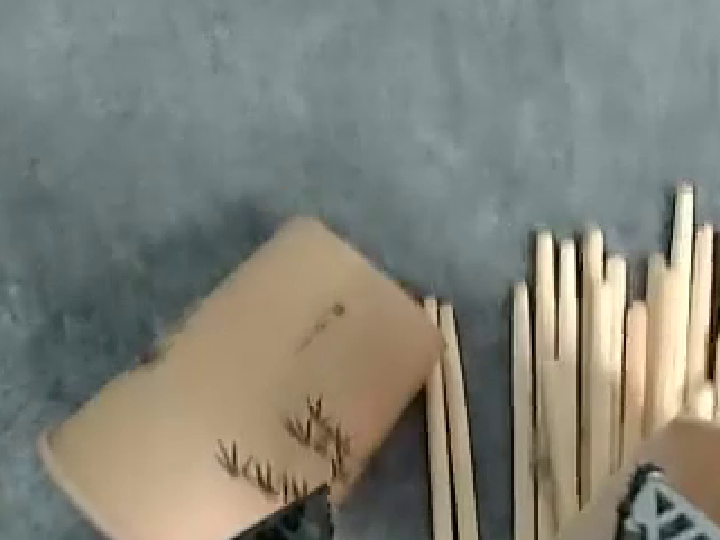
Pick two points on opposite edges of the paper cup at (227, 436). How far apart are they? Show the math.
Real size ~ 8.8 cm
Edge pixels: (110, 539), (400, 285)
Apparent size = sqrt((400 - 110)**2 + (539 - 285)**2) = 386 px
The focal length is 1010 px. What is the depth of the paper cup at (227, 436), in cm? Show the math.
Distance = focal length * real size / apparent size = 1010 * 8.8 / 386 = 23.0 cm
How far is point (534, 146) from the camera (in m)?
0.288
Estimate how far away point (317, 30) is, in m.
0.306
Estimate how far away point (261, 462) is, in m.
0.233
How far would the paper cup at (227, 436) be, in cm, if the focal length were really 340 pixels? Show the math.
Distance = focal length * real size / apparent size = 340 * 8.8 / 386 = 7.8 cm
